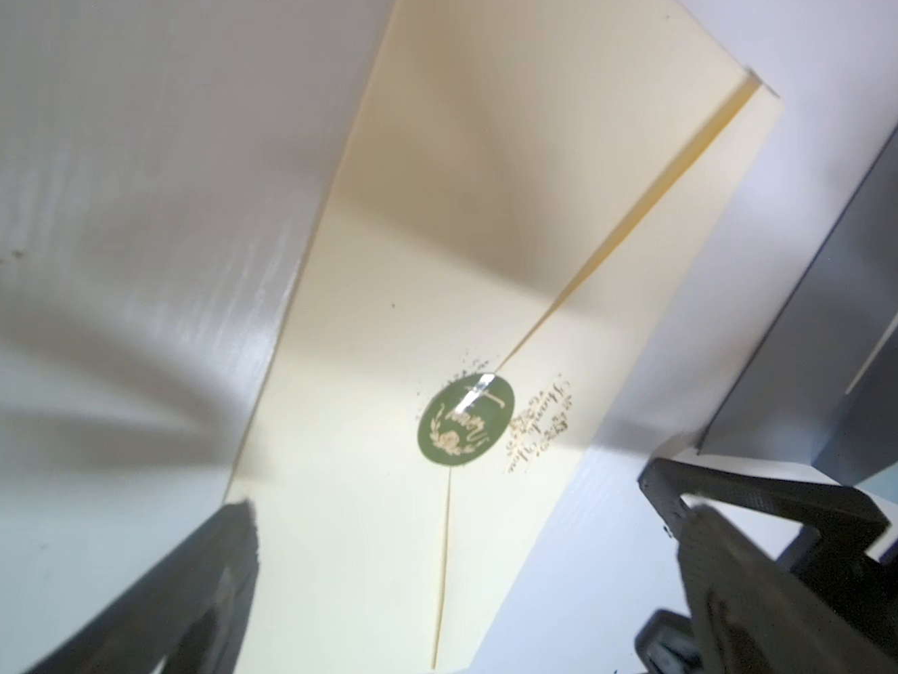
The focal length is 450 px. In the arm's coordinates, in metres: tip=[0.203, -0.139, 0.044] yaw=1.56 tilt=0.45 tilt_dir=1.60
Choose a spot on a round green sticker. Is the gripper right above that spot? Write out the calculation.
Round green sticker: at (468, 413)
Spot straight below the gripper: (416, 420)
Error right in the picture ≈ 0.016 m
Error up in the picture ≈ -0.003 m
Picture right, in the arm's axes = (cos(yaw), sin(yaw)) = (cos(1.56), sin(1.56)) = (0.011, 1.000)
Picture up, in the arm's axes = (-sin(yaw), cos(yaw)) = (-1.000, 0.011)
Move = error right × picture right + error up × picture up = 0.016 × (0.011, 1.000) + (-0.003) × (-1.000, 0.011) = (0.003, 0.016) m
New position = tip + move = (0.203, -0.139) + (0.003, 0.016) = (0.206, -0.123) m
Distance to move = √(0.003² + 0.016²) = 0.016 m
Lined up (within 0.02 m)? 0.016 < 0.02, so yes
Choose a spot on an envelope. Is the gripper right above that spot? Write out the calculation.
Envelope: at (563, 125)
Spot straight below the gripper: (416, 420)
Error right in the picture ≈ 0.039 m
Error up in the picture ≈ 0.070 m
Picture right, in the arm's axes = (cos(yaw), sin(yaw)) = (cos(1.56), sin(1.56)) = (0.011, 1.000)
Picture up, in the arm's axes = (-sin(yaw), cos(yaw)) = (-1.000, 0.011)
Move = error right × picture right + error up × picture up = 0.039 × (0.011, 1.000) + 0.070 × (-1.000, 0.011) = (-0.070, 0.040) m
New position = tip + move = (0.203, -0.139) + (-0.070, 0.040) = (0.133, -0.099) m
Distance to move = √((-0.070)² + 0.040²) = 0.081 m
Lined up (within 0.02 m)? 0.081 ≥ 0.02, so no
